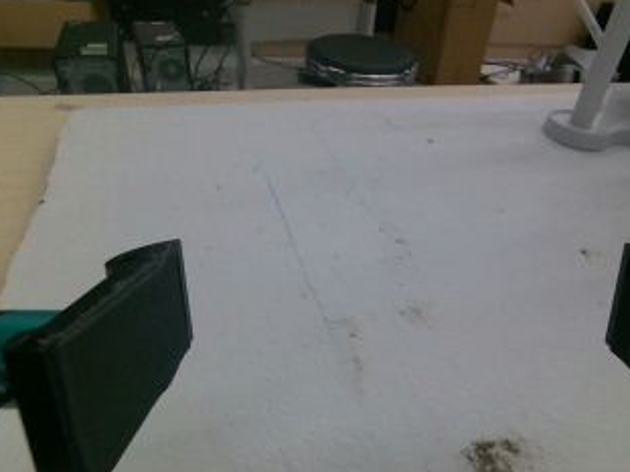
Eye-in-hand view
Could you estimate how far point (438, 357) is from the camera?
roughly 7.5 inches
depth from camera for point (67, 365)
roughly 2.3 inches
Guess how far point (144, 337) is from the lens.
roughly 3.0 inches
distance camera point (442, 450)
roughly 6.2 inches
closer one? point (533, 375) / point (122, 47)
point (533, 375)
Less than 4 inches from the camera: is that where point (408, 418) is?
no
